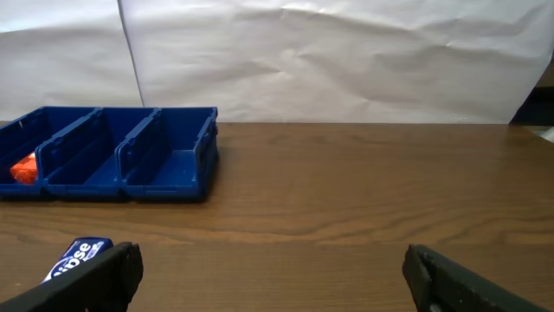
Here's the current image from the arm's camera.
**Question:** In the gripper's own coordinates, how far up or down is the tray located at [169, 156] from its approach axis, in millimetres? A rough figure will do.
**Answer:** down by 152 millimeters

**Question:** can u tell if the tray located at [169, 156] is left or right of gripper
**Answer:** left

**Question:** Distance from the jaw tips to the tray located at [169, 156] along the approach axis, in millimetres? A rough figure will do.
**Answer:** 350 millimeters

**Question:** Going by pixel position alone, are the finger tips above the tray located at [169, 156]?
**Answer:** no

